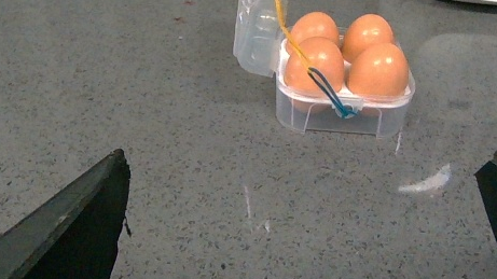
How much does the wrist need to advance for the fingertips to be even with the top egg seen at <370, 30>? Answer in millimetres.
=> 229 mm
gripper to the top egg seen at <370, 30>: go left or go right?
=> Right
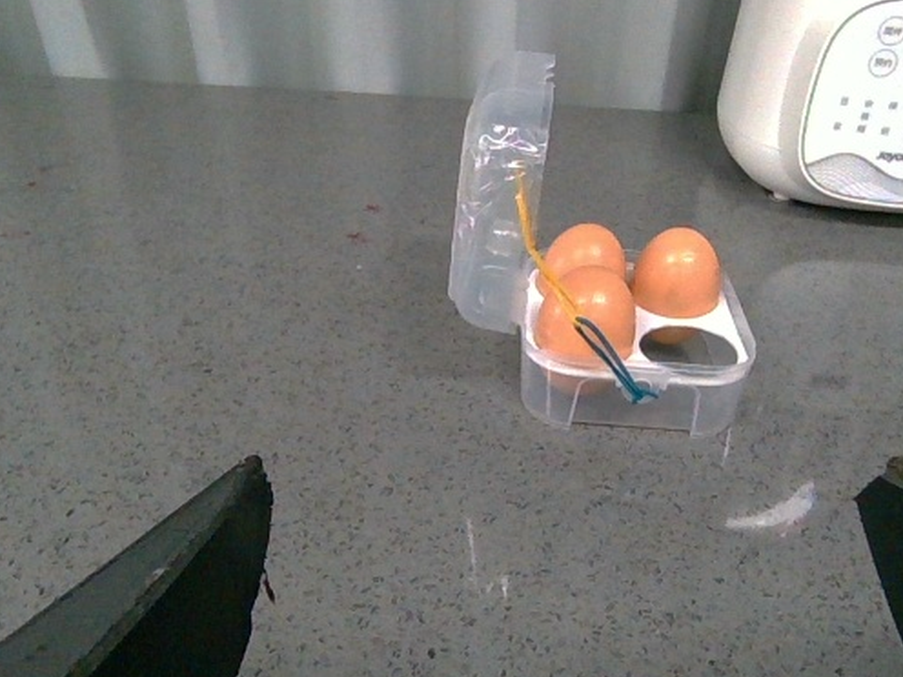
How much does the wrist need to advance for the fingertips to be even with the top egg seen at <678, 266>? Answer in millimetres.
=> 226 mm
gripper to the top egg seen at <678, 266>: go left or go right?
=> Right
